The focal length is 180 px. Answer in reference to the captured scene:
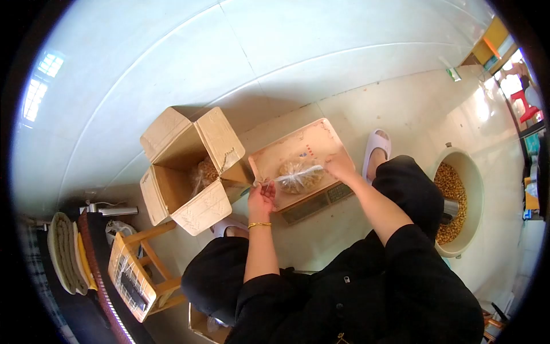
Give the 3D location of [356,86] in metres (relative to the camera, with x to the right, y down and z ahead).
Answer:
(0.373, -0.442, 0.735)

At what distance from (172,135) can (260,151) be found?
12.72 inches

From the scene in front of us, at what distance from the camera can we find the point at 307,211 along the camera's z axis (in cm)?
66.7

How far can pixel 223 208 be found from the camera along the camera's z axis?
0.453 m

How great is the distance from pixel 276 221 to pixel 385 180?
1.368 feet

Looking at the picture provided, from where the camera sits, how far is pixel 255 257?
38.5 centimetres

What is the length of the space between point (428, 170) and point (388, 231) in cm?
26.7

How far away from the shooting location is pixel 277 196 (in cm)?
59.2

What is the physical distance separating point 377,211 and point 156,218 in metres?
0.624

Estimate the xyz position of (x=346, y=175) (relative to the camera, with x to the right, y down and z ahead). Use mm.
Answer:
(166, -3, 427)

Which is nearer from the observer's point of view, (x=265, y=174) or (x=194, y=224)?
(x=194, y=224)

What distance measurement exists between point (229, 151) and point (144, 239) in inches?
23.04

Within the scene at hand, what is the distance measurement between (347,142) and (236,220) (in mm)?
566

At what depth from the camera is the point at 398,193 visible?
1.099 feet

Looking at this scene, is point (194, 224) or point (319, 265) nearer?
point (194, 224)

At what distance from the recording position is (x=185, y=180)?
24.31 inches

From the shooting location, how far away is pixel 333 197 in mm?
663

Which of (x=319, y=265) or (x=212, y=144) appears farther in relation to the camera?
(x=319, y=265)

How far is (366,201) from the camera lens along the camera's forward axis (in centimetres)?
37.0

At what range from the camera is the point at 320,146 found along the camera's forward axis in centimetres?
61.6

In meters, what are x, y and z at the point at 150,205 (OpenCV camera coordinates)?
(-0.441, 0.097, 0.474)
